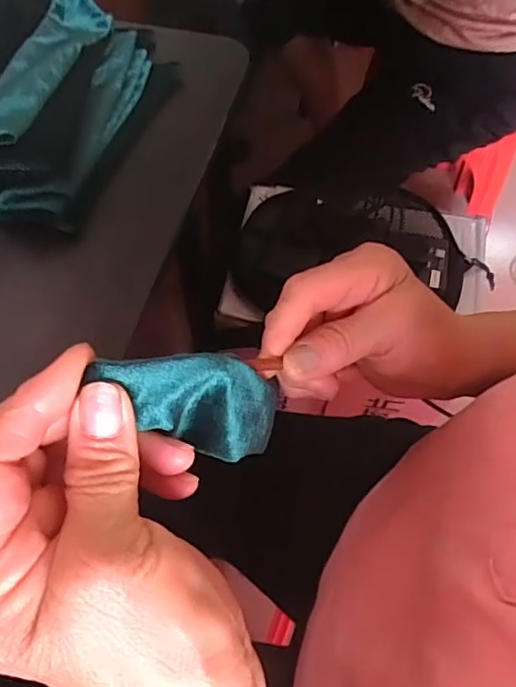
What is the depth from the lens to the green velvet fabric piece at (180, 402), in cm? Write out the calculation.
Edges: (89, 363), (272, 431)
Real size across the view ≈ 8.0 cm
Size in the image = √((272 - 89)² + (431 - 363)²) = 195 px
Focal length ≈ 550 px
Depth = focal length × real size / size in the image = 550 × 8.0 / 195 = 22.6 cm
